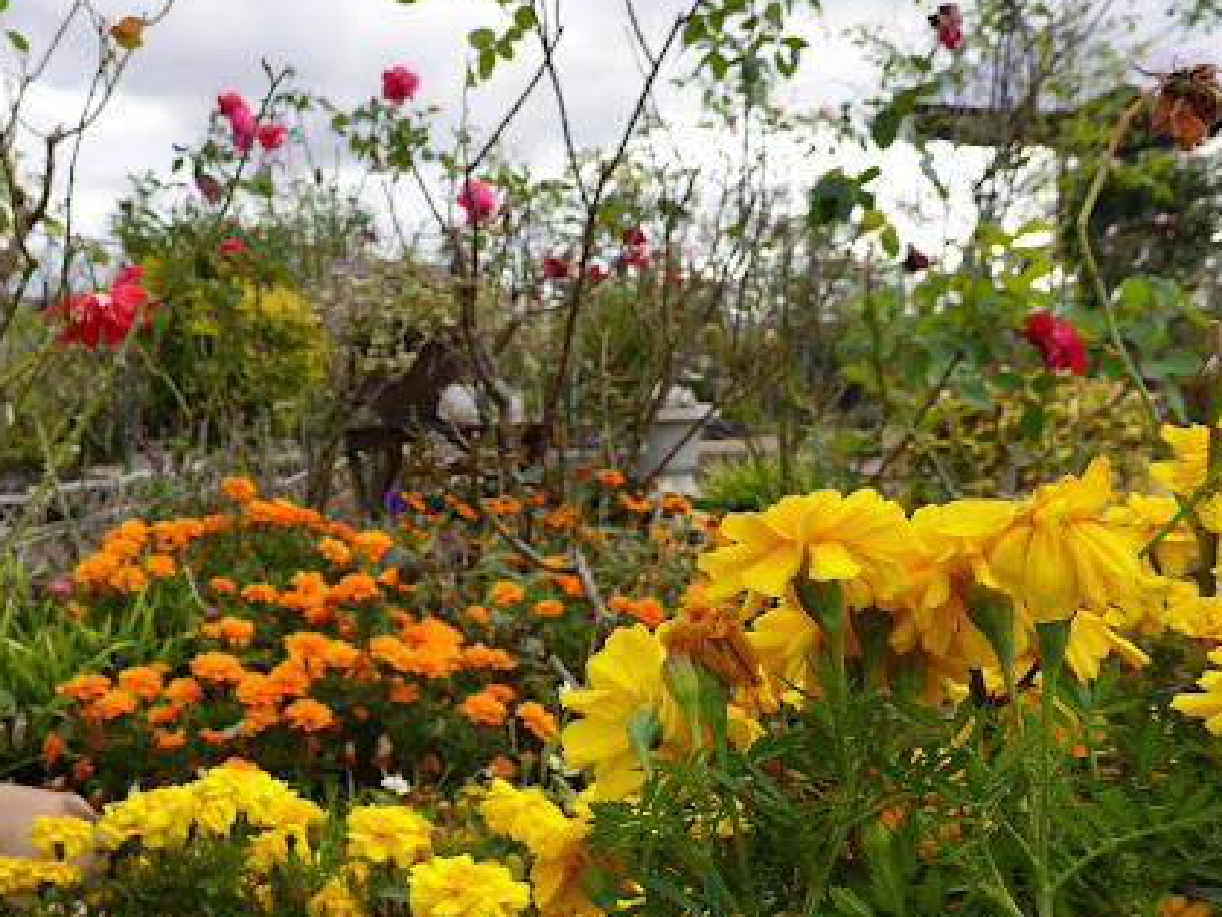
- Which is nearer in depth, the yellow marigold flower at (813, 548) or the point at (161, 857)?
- The nearer one is the yellow marigold flower at (813, 548).
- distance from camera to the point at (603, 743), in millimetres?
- It's 539 mm away.
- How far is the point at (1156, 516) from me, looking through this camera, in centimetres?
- The depth is 69.2 cm.
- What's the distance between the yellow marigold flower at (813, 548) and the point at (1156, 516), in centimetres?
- Around 29.3 cm.
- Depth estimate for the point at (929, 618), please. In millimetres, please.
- Looks like 500 mm.
